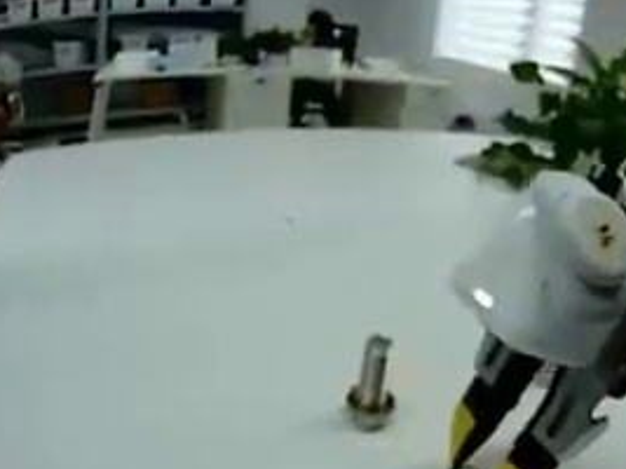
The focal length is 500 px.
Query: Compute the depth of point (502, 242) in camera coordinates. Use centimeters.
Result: 20 cm
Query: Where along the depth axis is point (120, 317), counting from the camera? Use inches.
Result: 18 in
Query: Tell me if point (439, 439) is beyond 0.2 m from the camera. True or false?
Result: True
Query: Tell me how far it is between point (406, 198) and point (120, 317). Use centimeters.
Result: 53 cm
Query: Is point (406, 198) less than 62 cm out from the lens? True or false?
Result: False
